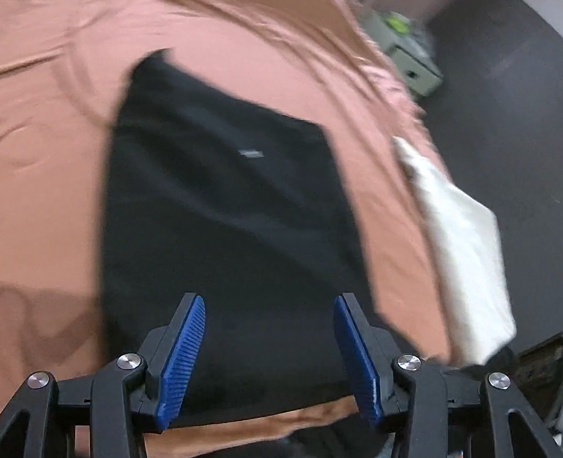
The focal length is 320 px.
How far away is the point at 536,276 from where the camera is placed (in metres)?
1.075

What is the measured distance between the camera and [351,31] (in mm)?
732

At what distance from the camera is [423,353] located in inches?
14.65

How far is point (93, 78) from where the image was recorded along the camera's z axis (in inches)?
11.12

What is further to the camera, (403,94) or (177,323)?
(403,94)

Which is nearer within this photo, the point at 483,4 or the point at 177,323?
the point at 177,323

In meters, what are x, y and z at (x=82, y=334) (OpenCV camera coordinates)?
(-0.138, 0.076, 0.185)

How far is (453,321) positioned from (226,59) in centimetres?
52.9

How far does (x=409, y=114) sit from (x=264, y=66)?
1.439 ft

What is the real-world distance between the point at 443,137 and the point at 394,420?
1.768m

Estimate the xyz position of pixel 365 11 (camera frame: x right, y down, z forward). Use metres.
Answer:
(0.469, -1.166, 1.409)

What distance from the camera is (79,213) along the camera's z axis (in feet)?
0.721

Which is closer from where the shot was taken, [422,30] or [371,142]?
[371,142]

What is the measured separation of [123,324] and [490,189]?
5.220ft

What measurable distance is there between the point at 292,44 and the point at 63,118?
476mm

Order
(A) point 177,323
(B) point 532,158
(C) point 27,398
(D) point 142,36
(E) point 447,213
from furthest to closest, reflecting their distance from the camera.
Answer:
(B) point 532,158
(E) point 447,213
(D) point 142,36
(A) point 177,323
(C) point 27,398

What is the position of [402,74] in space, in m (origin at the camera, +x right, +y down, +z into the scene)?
(0.629, -0.775, 1.419)

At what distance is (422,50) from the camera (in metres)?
1.415

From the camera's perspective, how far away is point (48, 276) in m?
0.186

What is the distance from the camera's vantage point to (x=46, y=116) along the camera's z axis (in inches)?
9.16

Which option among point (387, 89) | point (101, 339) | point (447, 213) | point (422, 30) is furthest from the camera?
point (422, 30)

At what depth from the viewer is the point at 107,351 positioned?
18.1cm

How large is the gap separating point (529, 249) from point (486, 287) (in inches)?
37.81
